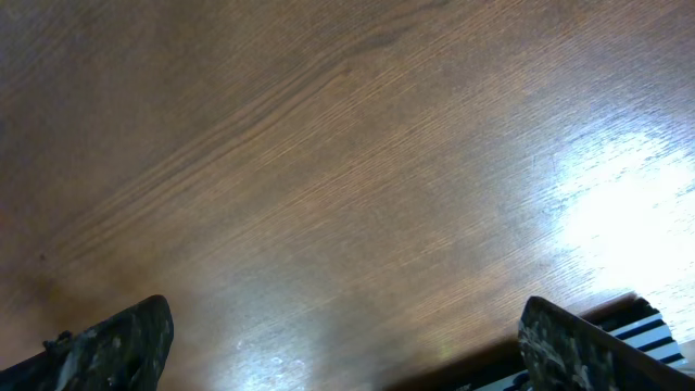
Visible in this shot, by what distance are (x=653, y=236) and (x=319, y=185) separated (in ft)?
0.979

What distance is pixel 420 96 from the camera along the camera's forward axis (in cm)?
30.1

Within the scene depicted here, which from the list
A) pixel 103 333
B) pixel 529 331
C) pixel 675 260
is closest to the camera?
pixel 103 333

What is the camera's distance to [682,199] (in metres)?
0.294

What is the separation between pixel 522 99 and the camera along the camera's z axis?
29.0cm

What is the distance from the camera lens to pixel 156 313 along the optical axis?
0.291ft

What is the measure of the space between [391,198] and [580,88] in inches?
7.01

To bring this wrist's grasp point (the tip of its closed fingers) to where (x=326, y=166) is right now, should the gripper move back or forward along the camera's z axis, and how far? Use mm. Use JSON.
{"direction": "forward", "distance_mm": 234}

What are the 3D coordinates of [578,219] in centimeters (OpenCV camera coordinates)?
(20.7, 2.3, 31.0)

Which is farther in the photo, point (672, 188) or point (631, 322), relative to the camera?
point (631, 322)

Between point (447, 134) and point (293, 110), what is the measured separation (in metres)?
0.138

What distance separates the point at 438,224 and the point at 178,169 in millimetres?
259

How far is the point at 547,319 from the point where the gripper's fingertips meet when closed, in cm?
5.0

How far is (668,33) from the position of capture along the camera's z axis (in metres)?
0.264

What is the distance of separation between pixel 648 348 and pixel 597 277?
76 millimetres

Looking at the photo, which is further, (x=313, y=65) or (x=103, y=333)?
(x=313, y=65)

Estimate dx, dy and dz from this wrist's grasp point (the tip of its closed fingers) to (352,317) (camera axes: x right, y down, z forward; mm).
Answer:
(8, 95, 275)

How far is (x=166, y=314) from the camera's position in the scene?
3.74 inches

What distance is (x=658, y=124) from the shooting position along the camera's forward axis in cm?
28.1

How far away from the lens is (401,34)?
11.40 inches

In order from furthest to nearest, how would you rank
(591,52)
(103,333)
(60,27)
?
(60,27) > (591,52) > (103,333)

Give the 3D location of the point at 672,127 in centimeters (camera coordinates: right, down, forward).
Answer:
(26.3, -5.3, 28.1)

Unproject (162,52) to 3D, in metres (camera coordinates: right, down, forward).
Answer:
(-0.168, -0.130, 0.322)

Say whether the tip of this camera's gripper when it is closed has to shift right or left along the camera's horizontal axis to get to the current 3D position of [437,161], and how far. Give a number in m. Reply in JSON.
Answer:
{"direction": "right", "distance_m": 0.082}

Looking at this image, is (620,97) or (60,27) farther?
(60,27)

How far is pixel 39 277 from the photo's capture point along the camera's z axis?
0.414 meters

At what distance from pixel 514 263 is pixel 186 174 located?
32.9cm
